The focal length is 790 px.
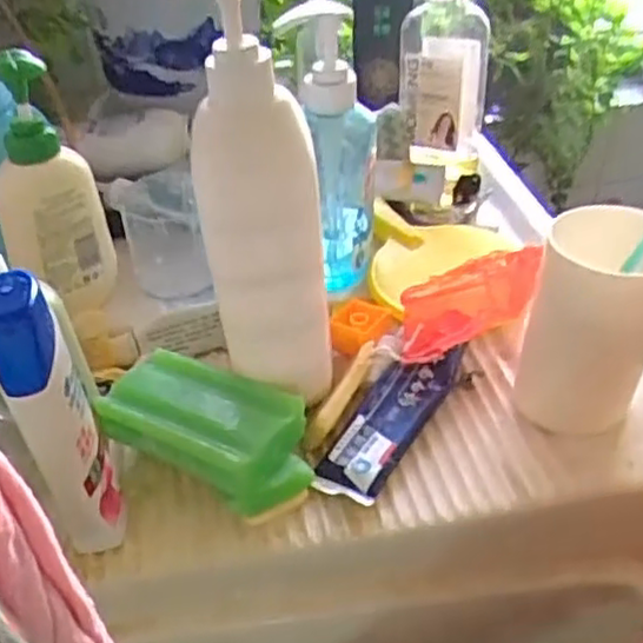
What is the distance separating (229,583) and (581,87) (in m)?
1.038

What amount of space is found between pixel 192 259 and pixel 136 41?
0.957 ft

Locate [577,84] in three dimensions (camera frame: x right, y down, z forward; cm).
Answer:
(36.8, -34.1, 125.6)

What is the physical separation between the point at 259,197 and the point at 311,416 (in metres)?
0.151

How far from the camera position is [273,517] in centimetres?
43.9

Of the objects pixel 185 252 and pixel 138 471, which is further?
pixel 185 252

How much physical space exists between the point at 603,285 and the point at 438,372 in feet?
0.462

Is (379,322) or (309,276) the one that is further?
(379,322)

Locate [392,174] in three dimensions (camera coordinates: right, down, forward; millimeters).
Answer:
(59, -125, 715)

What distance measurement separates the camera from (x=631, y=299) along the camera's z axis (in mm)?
424

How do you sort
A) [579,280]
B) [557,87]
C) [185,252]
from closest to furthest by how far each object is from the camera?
[579,280]
[185,252]
[557,87]

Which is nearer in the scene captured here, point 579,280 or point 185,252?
point 579,280

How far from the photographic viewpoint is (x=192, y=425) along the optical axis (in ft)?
1.476

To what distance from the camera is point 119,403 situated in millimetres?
467

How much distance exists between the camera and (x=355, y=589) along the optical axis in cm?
44.8

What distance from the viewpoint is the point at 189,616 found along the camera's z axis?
43.5 cm

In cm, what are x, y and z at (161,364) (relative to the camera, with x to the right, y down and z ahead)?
(-10.4, 2.8, 50.1)

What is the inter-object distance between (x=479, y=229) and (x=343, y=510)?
0.303 m

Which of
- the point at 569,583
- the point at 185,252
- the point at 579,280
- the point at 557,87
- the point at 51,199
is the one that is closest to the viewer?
the point at 579,280

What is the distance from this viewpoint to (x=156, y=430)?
17.89 inches

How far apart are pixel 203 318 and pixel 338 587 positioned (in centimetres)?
23.1

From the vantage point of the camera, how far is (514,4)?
124.6cm

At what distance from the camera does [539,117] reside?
130.7 centimetres
